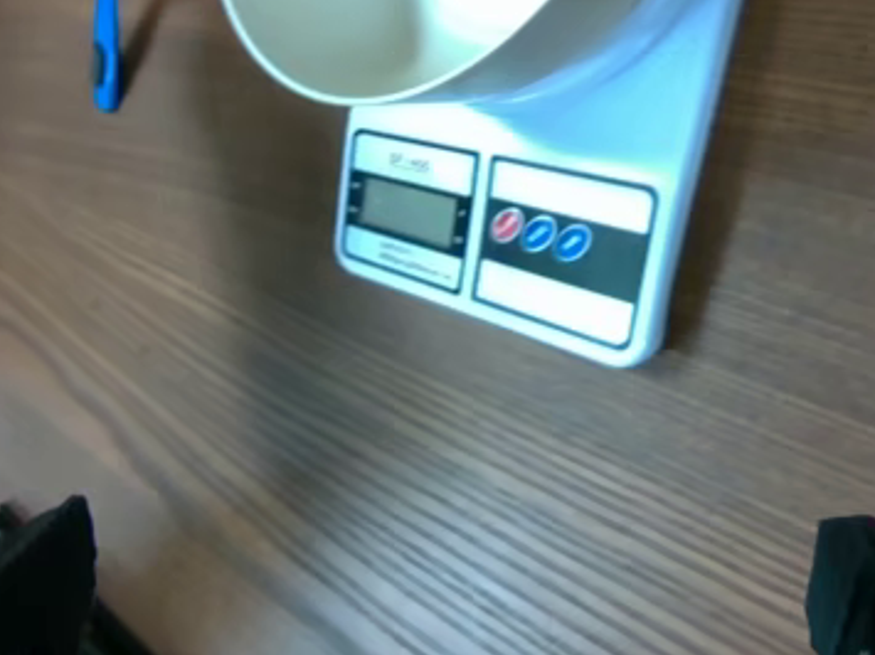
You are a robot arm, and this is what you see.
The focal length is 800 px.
[request] State whether the scale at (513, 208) appears left or right of the gripper.
[reply] right
[request] In gripper-forward terms, how far away is the scale from the tips in millimetres? Leave out the unit.
[reply] 199
